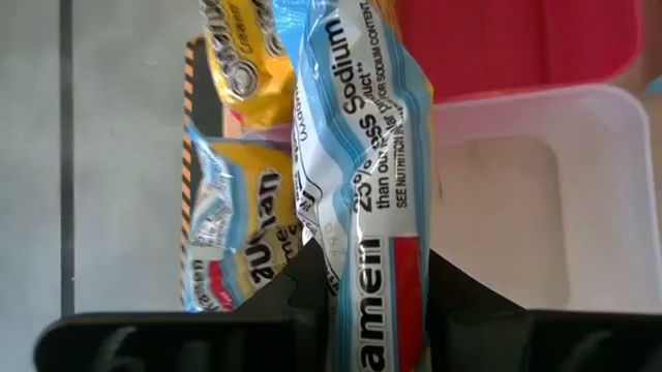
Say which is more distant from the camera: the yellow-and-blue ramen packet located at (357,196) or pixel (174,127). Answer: For the yellow-and-blue ramen packet located at (357,196) versus pixel (174,127), the deeper object is pixel (174,127).
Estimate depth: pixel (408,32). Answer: Pixel (408,32) sits 213 mm from the camera.
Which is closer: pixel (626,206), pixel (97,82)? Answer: For pixel (626,206) versus pixel (97,82), closer to the camera is pixel (626,206).
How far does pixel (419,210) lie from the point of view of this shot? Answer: Pixel (419,210) is at a depth of 64 mm.
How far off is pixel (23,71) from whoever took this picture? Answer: In camera coordinates, pixel (23,71) has a depth of 1456 mm.
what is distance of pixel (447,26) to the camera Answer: The depth of pixel (447,26) is 207 mm.
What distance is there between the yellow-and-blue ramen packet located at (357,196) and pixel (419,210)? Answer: distance from the yellow-and-blue ramen packet located at (357,196) to pixel (419,210) is roughly 12 mm
